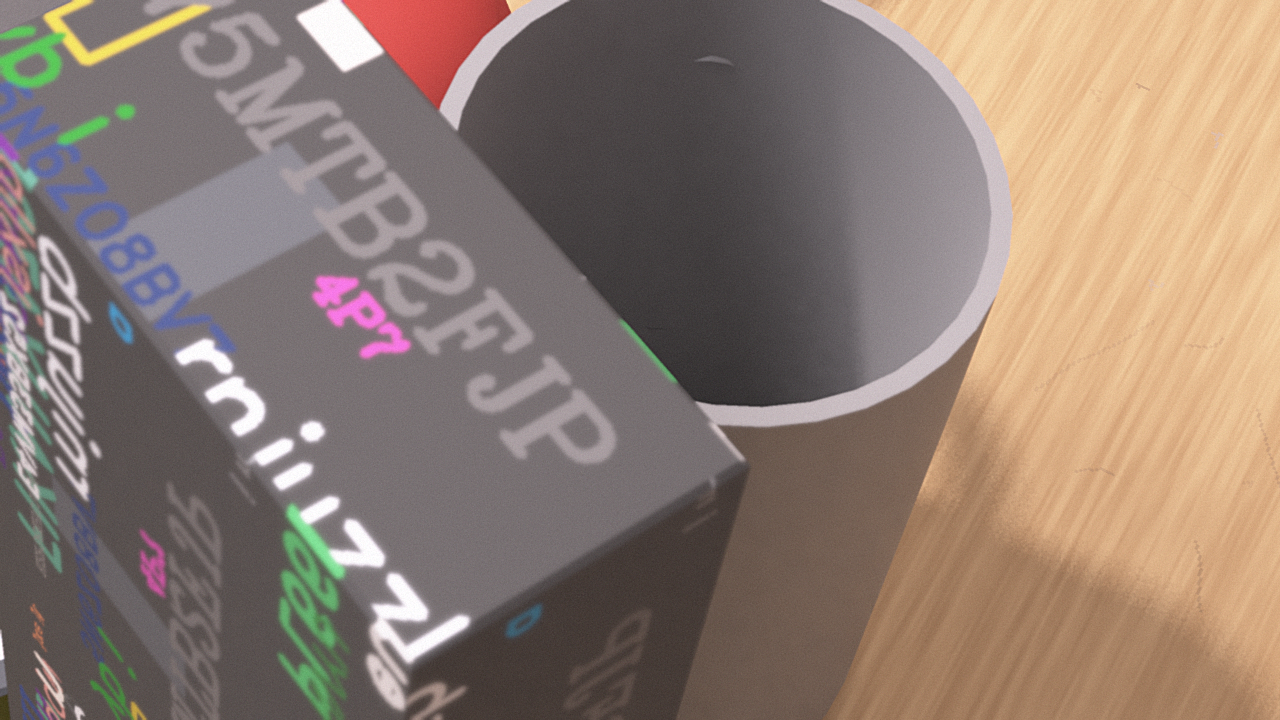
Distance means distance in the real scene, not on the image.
Please give distance of the spot at (845, 499) from the spot at (140, 493).
Approximately 11.8 centimetres.
Compute the depth of the spot at (103, 591) in camera coordinates.
Approximately 34.2 centimetres.
Of the spot at (140, 493) and the spot at (550, 20), which one is farther from the camera?
The spot at (550, 20).
Can you estimate how far the spot at (1232, 673) is from the spot at (819, 89)?
Approximately 13.5 centimetres.
Estimate the camera's range to the spot at (1232, 673).
Approximately 48.9 centimetres.
How far is the spot at (103, 591) to the spot at (550, 20)?
Approximately 11.3 centimetres.
Estimate the distance between the camera and the spot at (879, 332).
Approximately 45.0 centimetres.
Please tell me the depth of the spot at (845, 499) as seen from the camera.
Approximately 39.4 centimetres.
